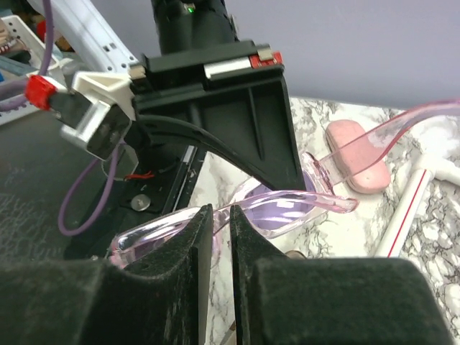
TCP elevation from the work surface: 23.8 centimeters.
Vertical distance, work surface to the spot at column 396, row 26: 14.2 centimeters.
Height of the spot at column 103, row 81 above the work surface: 26.1 centimeters.
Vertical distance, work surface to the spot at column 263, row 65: 27.4 centimeters.
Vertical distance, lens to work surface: 36.5 centimeters.
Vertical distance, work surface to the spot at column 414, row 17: 15.9 centimeters.
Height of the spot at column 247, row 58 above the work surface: 27.6 centimeters.
